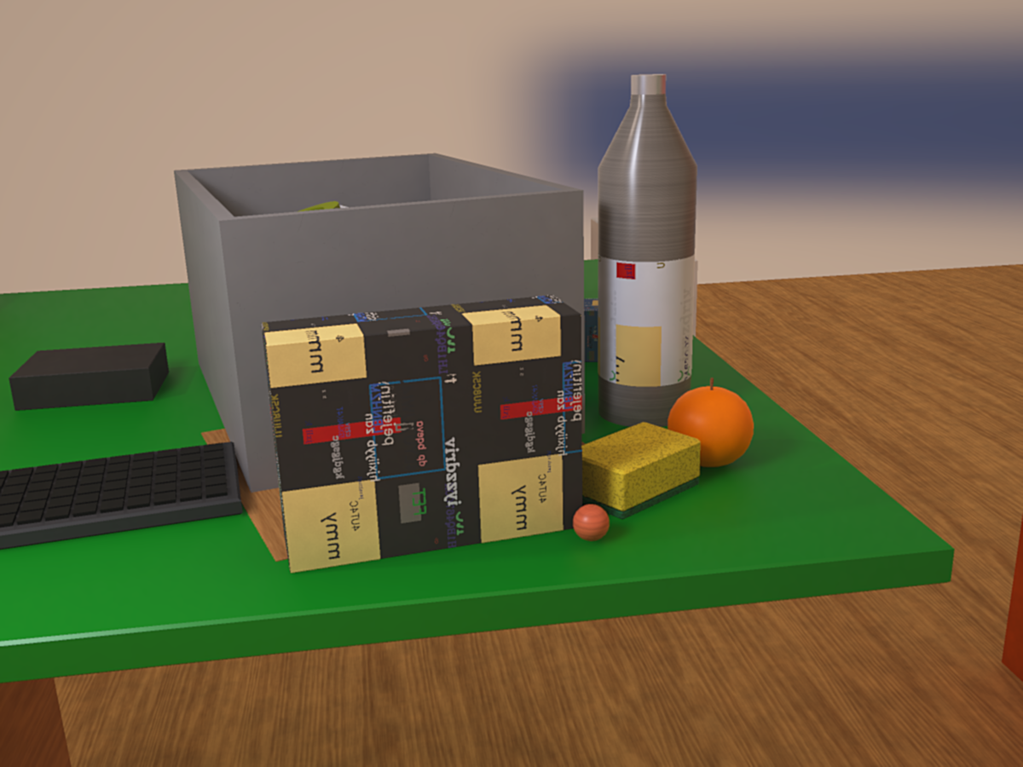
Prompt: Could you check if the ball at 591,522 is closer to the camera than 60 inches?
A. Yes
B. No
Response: A. Yes

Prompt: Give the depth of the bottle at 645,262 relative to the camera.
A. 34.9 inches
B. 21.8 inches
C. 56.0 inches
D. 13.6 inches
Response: A. 34.9 inches

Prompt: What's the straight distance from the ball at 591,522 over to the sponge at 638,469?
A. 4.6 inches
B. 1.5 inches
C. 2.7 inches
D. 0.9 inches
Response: C. 2.7 inches

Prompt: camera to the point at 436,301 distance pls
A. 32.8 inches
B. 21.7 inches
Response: A. 32.8 inches

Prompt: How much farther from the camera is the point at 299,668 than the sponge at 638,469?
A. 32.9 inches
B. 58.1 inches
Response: B. 58.1 inches

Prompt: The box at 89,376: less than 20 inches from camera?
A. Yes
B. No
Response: B. No

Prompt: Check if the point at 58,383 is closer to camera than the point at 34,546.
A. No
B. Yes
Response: A. No

